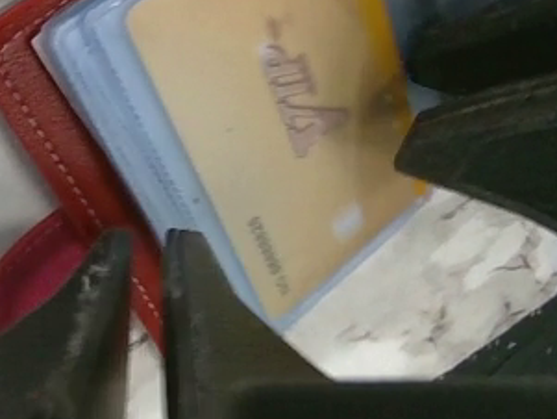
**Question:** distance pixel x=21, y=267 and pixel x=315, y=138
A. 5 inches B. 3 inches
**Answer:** B

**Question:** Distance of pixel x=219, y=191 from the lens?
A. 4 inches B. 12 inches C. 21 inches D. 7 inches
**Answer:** D

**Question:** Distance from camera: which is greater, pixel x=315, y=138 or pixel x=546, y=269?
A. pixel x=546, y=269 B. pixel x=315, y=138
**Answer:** A

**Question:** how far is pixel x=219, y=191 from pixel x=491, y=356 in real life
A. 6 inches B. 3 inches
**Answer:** A

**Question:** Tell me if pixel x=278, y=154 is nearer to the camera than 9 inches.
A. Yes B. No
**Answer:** A

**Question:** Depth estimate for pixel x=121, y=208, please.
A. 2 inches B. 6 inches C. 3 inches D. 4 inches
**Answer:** B

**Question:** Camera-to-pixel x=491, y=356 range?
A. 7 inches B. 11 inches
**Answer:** B

